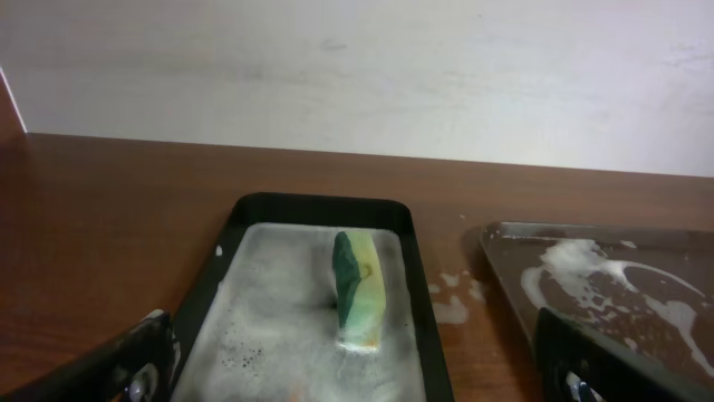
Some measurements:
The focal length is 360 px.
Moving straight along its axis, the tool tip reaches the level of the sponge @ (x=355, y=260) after 7.3 in.
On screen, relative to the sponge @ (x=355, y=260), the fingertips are lower.
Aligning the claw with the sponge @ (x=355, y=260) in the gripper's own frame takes 0.1 in left and 4.3 in down.
